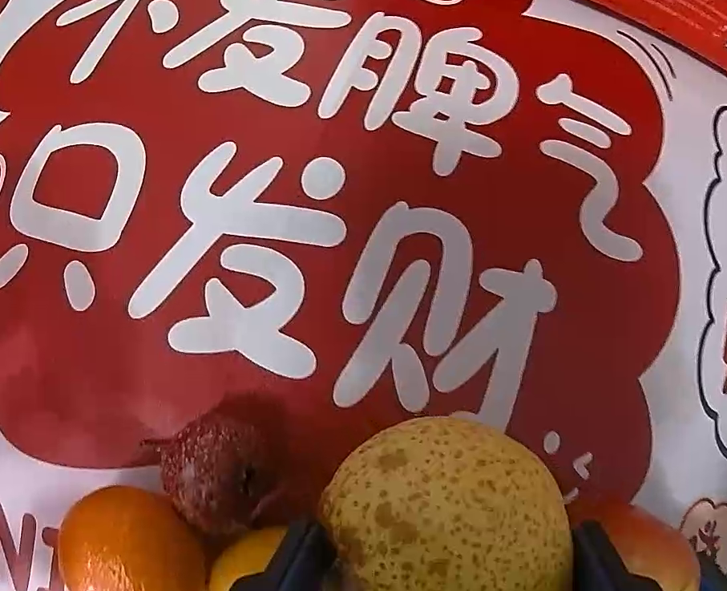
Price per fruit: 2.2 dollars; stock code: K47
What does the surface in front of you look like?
It is a white surface printed with a large red shape and white Chinese characters.

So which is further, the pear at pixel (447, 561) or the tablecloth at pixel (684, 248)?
the tablecloth

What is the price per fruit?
2.2 dollars

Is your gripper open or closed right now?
Open, with a fruit between the fingers

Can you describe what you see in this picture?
A speckled yellow fruit sits between two dark gripper fingers, with other fruits around it and a red and white printed surface with large Chinese characters behind them.

